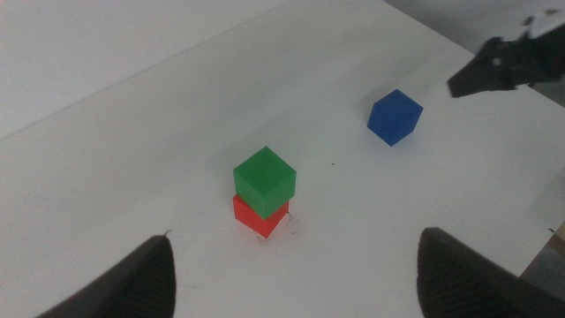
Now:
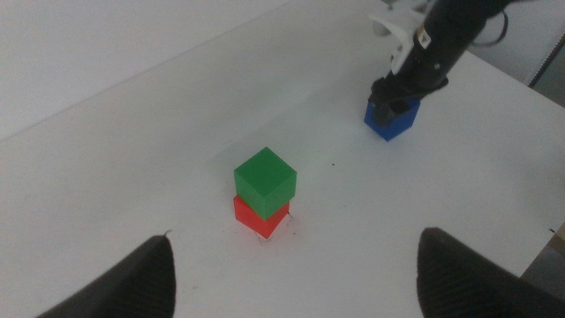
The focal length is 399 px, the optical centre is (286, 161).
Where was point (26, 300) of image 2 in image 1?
[25, 299]
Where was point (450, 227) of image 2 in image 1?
[450, 227]
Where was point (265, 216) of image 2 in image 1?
[264, 216]
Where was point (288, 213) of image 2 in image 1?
[287, 212]
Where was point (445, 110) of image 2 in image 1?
[445, 110]
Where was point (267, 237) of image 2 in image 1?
[266, 236]
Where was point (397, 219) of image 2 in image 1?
[397, 219]
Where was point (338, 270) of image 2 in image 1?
[338, 270]
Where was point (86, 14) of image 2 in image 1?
[86, 14]
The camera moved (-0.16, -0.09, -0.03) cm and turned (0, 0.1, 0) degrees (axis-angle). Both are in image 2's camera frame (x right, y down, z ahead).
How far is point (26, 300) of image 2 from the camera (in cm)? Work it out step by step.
Match in image 1: (25, 299)
Lens distortion: small
Corrected for the turn = (25, 299) rotated by (0, -0.1, 0) degrees = (24, 299)
Disparity in x = 24 - 26 = -2 px, too small to triangulate
Estimated depth ≈ 45.3 cm
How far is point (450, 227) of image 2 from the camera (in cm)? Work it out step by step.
Match in image 1: (450, 227)
Lens distortion: small
Corrected for the turn = (450, 227) rotated by (0, -0.1, 0) degrees = (449, 227)
Disparity in x = 449 - 450 = -1 px, too small to triangulate
Estimated depth ≈ 50.4 cm
